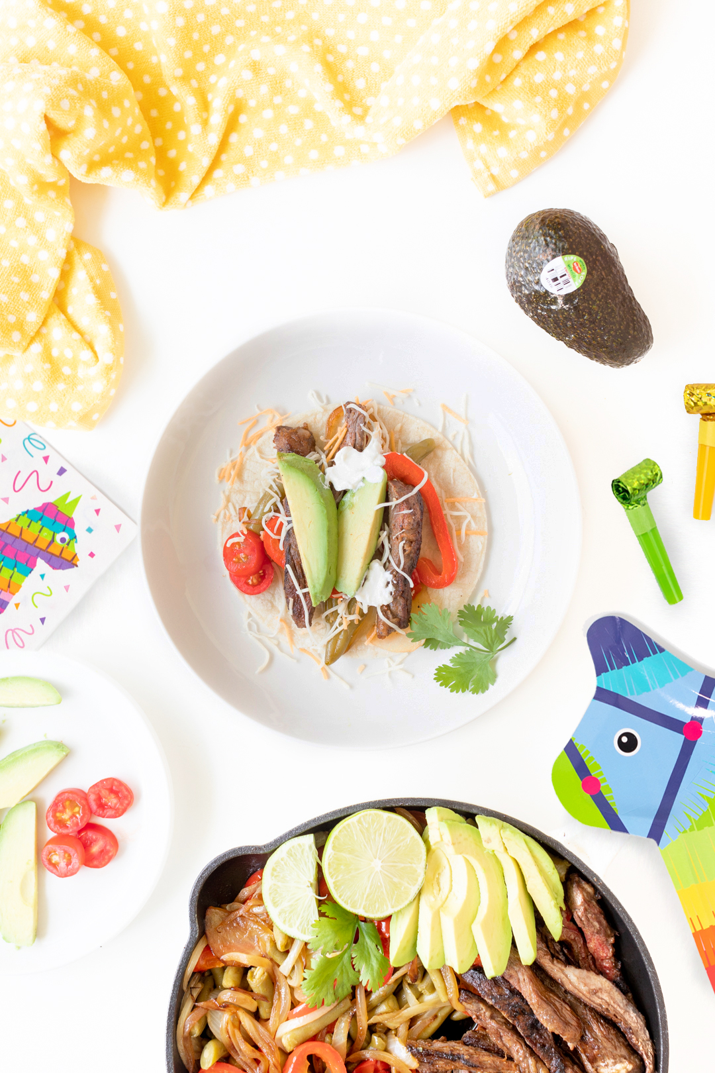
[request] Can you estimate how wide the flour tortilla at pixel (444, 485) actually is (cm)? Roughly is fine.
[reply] 15 cm wide.
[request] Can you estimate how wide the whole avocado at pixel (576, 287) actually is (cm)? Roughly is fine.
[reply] 6 cm wide.
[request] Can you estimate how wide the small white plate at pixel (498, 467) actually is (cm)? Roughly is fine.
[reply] 26 cm wide.
